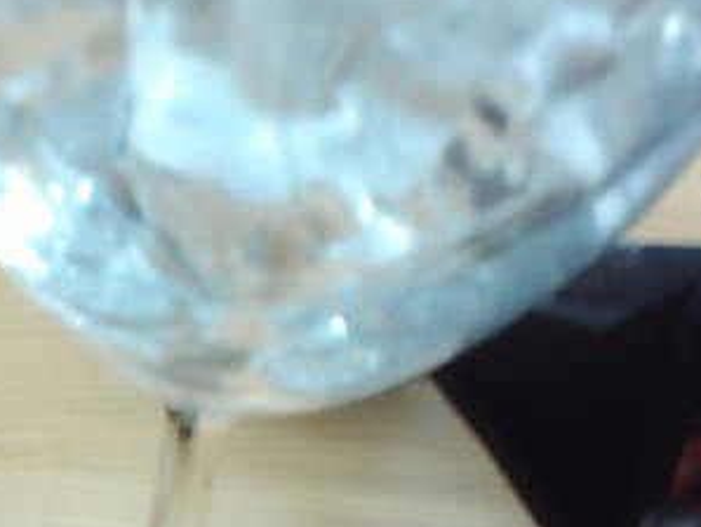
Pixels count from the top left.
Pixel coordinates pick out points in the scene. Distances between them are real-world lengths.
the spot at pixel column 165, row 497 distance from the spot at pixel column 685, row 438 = 0.108 meters
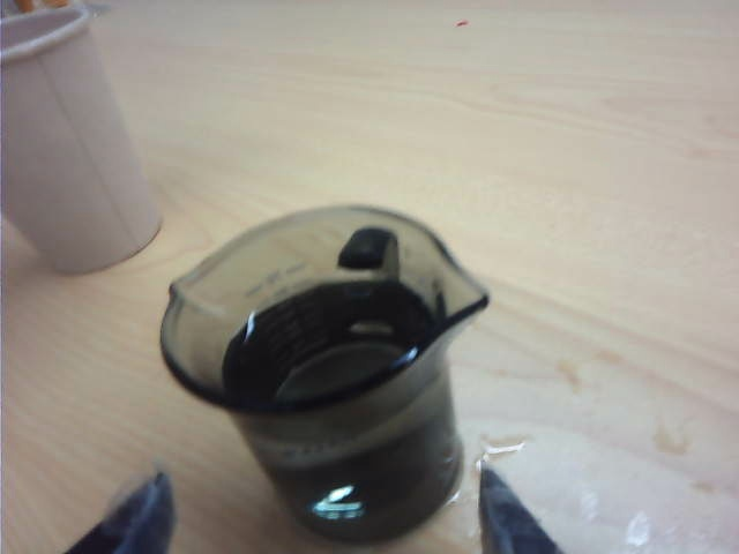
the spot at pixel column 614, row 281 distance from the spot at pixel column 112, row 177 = 0.197 meters
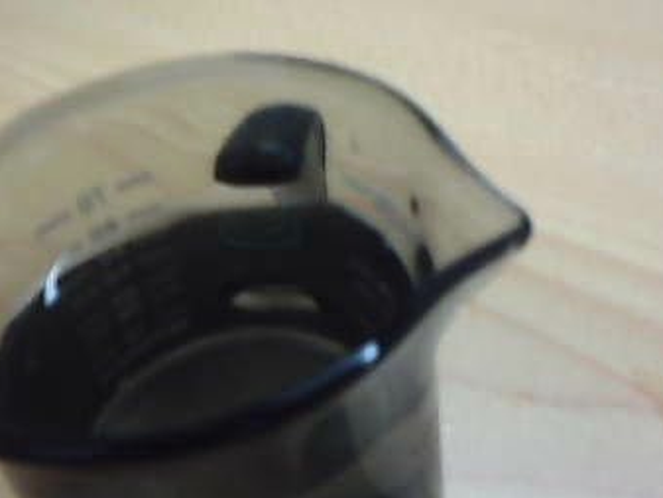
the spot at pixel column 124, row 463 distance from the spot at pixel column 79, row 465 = 0.004 meters
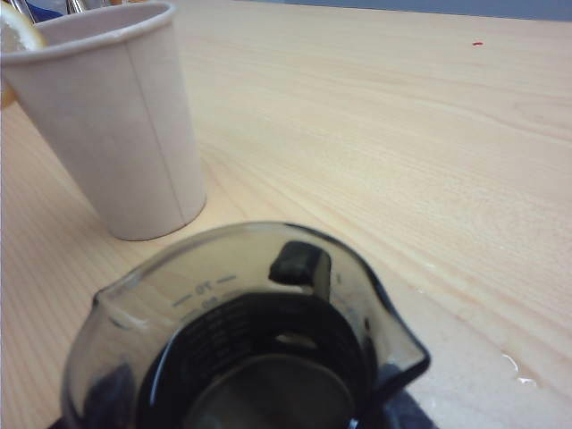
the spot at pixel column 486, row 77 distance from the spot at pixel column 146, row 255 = 0.266 meters
